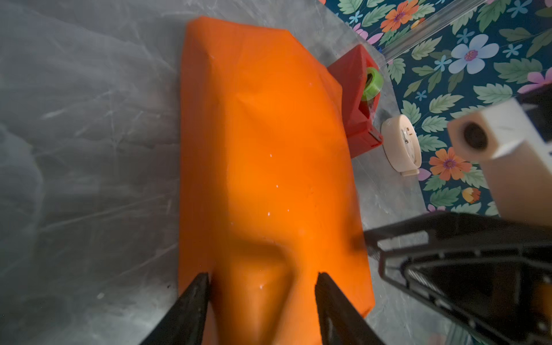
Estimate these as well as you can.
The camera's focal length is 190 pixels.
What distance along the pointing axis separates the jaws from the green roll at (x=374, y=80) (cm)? 23.9
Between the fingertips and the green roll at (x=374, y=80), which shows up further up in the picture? The green roll at (x=374, y=80)
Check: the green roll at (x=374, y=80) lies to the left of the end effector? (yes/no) No
